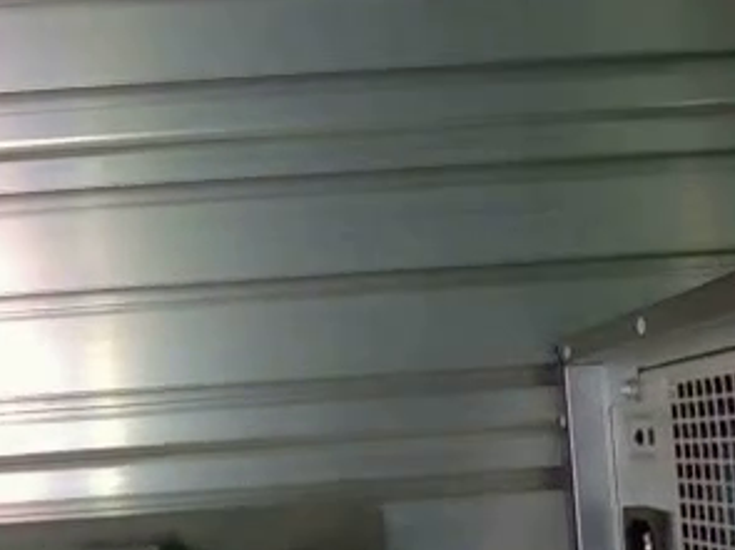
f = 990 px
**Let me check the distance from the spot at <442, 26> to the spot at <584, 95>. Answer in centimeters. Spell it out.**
Six centimetres.

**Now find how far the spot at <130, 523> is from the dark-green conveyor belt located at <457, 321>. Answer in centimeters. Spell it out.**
Not in this picture.

